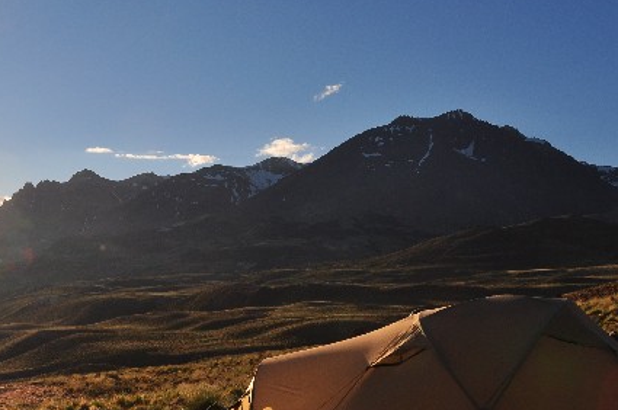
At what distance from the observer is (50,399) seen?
1098 inches

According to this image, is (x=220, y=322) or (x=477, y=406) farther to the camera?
(x=220, y=322)

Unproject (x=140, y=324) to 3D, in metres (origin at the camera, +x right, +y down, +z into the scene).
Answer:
(-18.70, 13.40, 76.21)

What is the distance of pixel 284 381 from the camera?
9.09 m

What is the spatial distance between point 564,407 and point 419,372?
143cm

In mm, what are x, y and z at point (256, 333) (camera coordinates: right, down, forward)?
(-4524, 11132, 60196)

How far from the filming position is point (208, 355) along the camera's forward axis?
50.6 meters

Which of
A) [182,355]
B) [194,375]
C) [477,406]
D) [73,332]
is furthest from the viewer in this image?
[73,332]

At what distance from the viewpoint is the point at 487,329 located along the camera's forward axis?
8116mm

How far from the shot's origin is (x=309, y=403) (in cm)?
843

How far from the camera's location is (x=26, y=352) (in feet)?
205

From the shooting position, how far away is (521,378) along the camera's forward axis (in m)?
7.55

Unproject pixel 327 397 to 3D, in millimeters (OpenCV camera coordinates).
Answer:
(213, 2276, 8295)

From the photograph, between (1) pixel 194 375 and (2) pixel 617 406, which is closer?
(2) pixel 617 406

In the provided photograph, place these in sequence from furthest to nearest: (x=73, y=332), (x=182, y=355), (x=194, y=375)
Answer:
(x=73, y=332), (x=182, y=355), (x=194, y=375)

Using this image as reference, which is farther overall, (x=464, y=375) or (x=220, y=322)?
(x=220, y=322)

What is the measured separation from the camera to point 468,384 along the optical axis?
24.8 ft

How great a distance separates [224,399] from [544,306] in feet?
34.5

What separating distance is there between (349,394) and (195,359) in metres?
43.3

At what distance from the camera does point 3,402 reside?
2881 centimetres

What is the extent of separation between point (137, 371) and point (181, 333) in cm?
2660

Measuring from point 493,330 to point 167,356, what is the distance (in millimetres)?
47677

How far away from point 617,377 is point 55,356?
57.8 meters
